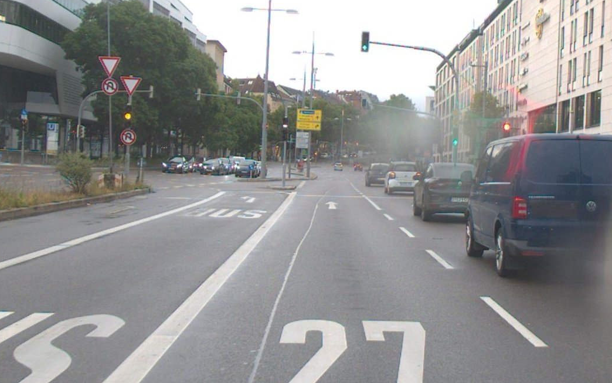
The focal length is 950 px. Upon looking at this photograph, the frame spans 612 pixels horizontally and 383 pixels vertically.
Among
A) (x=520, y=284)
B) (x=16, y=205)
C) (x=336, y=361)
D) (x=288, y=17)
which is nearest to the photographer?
(x=336, y=361)

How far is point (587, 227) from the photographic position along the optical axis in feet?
40.8

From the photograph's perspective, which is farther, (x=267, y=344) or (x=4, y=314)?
(x=4, y=314)

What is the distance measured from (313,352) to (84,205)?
22.0 m

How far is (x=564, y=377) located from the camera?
7008 millimetres

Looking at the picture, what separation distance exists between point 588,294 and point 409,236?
29.9 ft

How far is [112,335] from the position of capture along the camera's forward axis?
27.5 feet

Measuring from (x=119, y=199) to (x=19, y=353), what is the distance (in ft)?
87.3

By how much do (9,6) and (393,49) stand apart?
43913mm

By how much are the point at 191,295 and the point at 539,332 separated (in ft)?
13.8

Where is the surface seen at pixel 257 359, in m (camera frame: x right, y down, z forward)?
(-0.38, 1.25, 7.47)

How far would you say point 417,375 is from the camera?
701 cm

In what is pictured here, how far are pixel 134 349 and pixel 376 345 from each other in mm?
2043

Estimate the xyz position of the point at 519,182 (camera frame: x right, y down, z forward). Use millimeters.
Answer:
(2874, -118, 12657)

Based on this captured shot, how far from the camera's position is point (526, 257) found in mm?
12433

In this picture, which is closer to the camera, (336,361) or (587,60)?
(336,361)

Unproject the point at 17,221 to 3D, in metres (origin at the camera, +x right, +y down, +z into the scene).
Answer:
(-6.83, 0.68, 22.80)

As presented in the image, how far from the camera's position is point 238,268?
13.9 metres

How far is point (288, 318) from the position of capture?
9.45 meters

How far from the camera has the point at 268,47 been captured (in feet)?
236

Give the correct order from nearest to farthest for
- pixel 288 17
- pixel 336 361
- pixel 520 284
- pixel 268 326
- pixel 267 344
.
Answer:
pixel 336 361 → pixel 267 344 → pixel 268 326 → pixel 520 284 → pixel 288 17

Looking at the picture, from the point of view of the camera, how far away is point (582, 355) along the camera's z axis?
25.7 feet

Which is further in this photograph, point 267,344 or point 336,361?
point 267,344
